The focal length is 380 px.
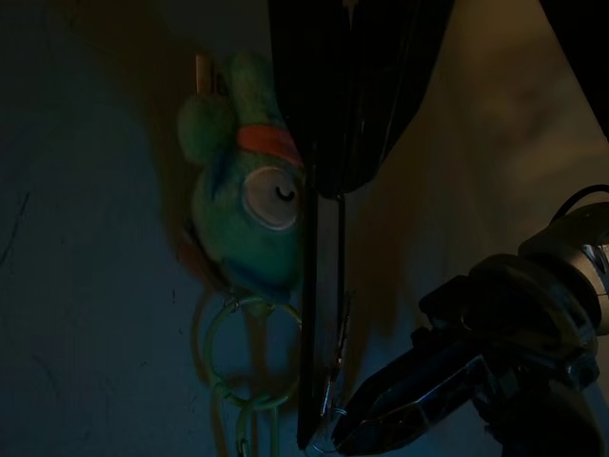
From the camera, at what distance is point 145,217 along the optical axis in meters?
0.16

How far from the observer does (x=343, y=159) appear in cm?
7.9

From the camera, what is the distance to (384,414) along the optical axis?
0.458ft

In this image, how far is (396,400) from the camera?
138 millimetres

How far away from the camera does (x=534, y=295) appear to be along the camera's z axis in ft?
0.53

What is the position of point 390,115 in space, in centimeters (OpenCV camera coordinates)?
(1.6, -2.3, 7.2)

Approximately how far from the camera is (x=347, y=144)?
7.6 cm

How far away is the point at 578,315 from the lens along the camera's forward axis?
0.16 meters

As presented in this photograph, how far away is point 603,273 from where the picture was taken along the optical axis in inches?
7.00

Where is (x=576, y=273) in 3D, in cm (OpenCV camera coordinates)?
(13.1, 1.8, 18.0)

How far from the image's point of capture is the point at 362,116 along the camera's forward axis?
0.235 ft
